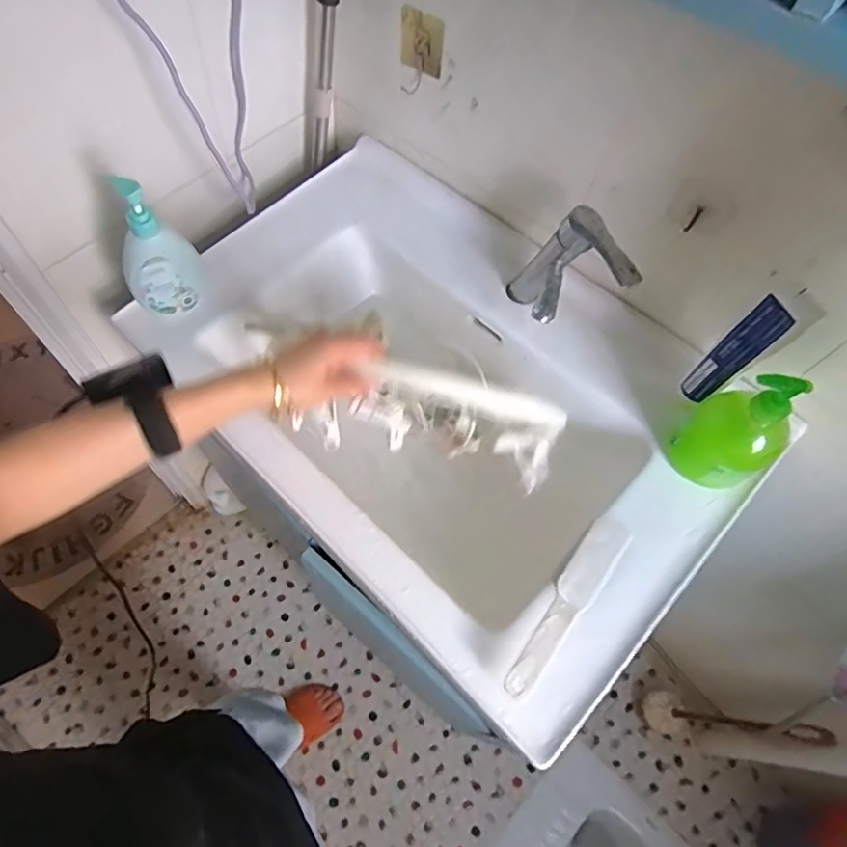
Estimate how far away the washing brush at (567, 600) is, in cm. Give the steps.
Edge pixels: (620, 521), (508, 693)
Real size parallel to the image plane ≈ 20.5 cm
Apparent size = sqrt((620 - 508)^2 + (693 - 521)^2) = 205 px
Focal length ≈ 560 px
Distance = focal length * real size / apparent size = 560 * 20.5 / 205 = 56.0 cm
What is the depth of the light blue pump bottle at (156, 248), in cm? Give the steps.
Edge pixels: (133, 180), (172, 321)
Real size parallel to the image plane ≈ 17.3 cm
Apparent size = sqrt((172 - 133)^2 + (321 - 180)^2) = 146 px
Distance = focal length * real size / apparent size = 560 * 17.3 / 146 = 66.4 cm
